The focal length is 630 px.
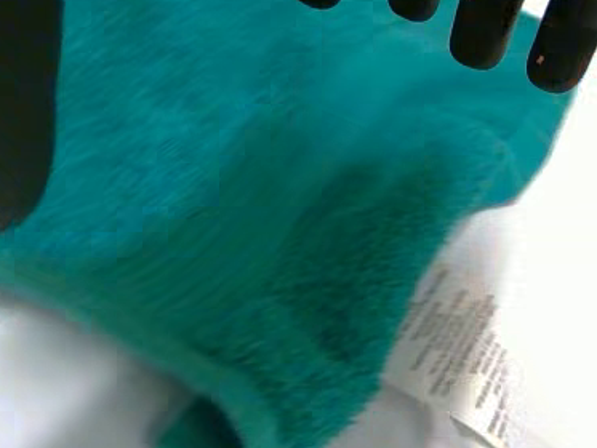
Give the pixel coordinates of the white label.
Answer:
[456, 356]

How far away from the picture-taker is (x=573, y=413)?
0.192m

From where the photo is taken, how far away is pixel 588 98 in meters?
0.364

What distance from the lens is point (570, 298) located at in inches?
8.81

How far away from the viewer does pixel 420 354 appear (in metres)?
0.187

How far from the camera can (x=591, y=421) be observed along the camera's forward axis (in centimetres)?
19.2

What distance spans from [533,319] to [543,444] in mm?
43

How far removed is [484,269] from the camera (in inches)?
8.60

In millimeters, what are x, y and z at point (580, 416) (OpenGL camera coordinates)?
(85, -58, -192)

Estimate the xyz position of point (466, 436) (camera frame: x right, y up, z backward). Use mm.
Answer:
(47, -59, -178)

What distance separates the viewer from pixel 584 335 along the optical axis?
0.705 feet

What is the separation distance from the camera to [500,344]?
7.85 inches

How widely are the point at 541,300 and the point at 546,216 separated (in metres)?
0.045
